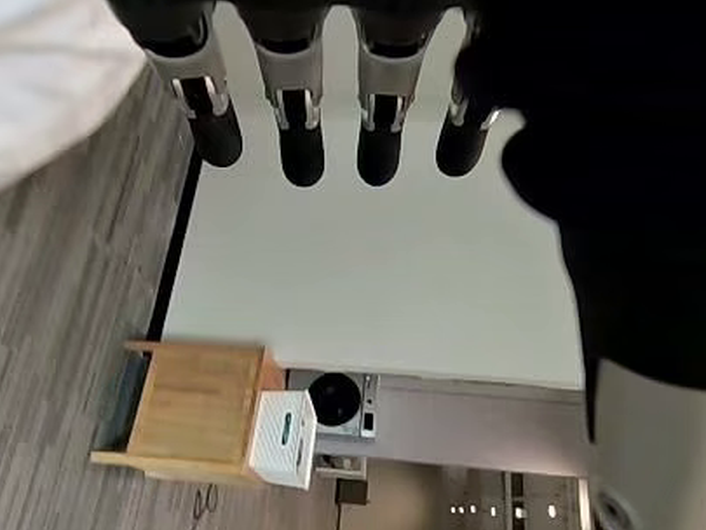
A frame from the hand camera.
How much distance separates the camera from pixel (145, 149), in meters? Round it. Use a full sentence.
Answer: From where the picture was taken, pixel (145, 149) is about 1.59 meters away.
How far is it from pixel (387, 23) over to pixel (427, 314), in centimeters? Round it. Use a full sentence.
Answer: The 3D distance between pixel (387, 23) and pixel (427, 314) comes to 155 centimeters.
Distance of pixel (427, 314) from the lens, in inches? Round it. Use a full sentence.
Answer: Along the camera's viewing axis, pixel (427, 314) is 65 inches out.
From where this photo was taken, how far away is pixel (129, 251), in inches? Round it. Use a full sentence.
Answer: The camera is separated from pixel (129, 251) by 60 inches.
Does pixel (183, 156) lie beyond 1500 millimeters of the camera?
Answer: Yes
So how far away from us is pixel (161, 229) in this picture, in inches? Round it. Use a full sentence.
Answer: From the viewpoint of this photo, pixel (161, 229) is 67 inches away.
